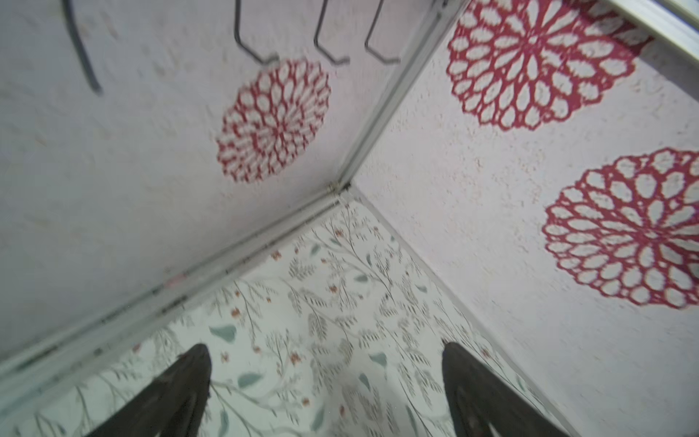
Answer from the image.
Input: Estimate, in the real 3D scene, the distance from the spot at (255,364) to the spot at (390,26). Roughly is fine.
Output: 44cm
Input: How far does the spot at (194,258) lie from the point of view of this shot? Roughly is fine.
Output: 37cm
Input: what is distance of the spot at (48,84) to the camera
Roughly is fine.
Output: 14cm
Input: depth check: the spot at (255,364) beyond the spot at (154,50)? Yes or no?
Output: Yes
